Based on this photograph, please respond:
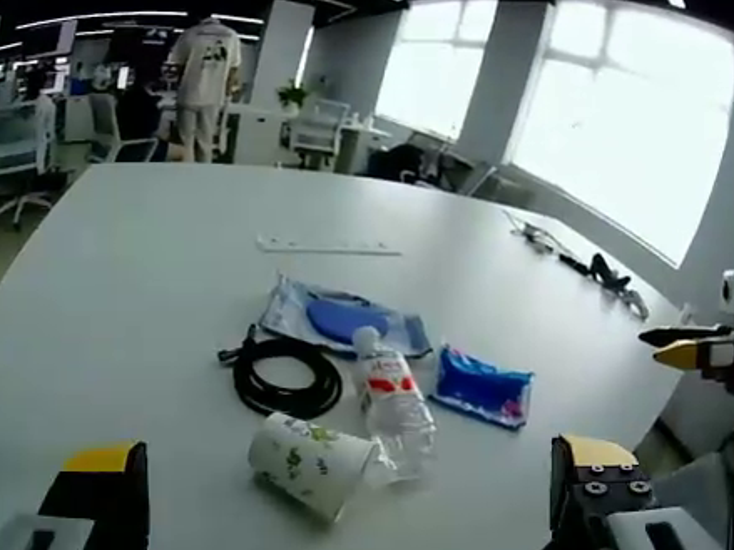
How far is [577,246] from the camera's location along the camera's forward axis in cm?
146.5

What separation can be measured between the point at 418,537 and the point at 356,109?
5.190m

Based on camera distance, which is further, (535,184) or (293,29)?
(293,29)

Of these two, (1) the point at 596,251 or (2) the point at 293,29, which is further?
(2) the point at 293,29

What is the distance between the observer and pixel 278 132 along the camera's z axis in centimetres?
305.5

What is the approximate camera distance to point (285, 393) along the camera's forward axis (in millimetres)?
324

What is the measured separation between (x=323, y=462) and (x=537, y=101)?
315.8cm

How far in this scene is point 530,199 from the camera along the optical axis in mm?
2554

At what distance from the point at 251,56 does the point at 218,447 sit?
243.95 inches

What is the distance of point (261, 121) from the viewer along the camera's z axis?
2.931 m

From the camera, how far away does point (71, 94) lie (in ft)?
10.451

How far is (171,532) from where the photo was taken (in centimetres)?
17.8

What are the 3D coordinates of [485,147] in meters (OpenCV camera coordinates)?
(1.096, -1.164, 2.972)

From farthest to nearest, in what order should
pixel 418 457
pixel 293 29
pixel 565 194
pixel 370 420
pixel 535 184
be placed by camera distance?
pixel 293 29, pixel 535 184, pixel 565 194, pixel 370 420, pixel 418 457

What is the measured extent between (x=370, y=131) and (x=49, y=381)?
3.504m

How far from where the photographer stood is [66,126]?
325.3cm

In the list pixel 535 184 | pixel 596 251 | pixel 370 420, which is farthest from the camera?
pixel 535 184

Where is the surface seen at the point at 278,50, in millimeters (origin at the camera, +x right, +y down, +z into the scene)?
(-1321, -3586, 4682)

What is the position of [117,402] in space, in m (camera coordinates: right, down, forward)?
(-0.233, 0.117, 0.256)

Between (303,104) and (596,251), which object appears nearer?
(596,251)

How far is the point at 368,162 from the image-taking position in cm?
304.9

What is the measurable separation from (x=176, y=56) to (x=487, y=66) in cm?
270.5

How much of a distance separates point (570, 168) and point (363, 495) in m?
2.786
